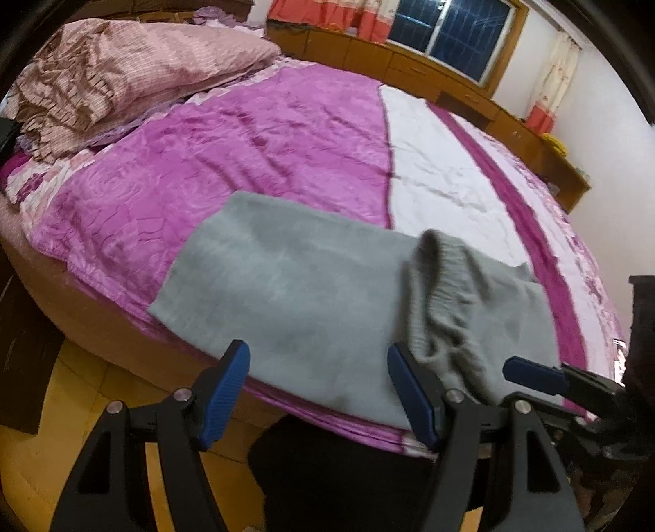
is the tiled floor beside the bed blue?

No, the floor is yellow.

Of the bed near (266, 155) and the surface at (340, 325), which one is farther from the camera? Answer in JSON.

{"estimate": "bed near (266, 155)"}

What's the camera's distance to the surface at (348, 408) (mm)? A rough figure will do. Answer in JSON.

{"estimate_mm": 142}

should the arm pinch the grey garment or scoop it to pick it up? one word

Pinch

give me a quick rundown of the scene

A bedroom with a large bed under a purple and white cover, with a grey garment laid out near the edge and rumpled checked bedding toward the head. Black gripper jaws with blue tips reach in from the bottom of the frame. Behind the bed are a wooden ledge, a window and red and cream curtains.

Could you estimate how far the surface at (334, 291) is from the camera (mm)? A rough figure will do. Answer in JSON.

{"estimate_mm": 178}

